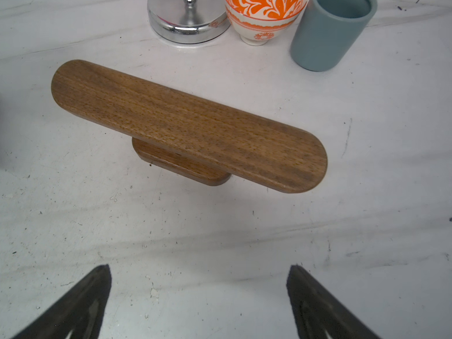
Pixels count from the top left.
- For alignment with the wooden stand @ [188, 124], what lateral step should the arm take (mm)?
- 11 millimetres to the left.
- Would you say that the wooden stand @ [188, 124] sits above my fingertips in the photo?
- Yes.
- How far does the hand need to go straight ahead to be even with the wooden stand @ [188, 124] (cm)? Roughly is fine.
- 11 centimetres.
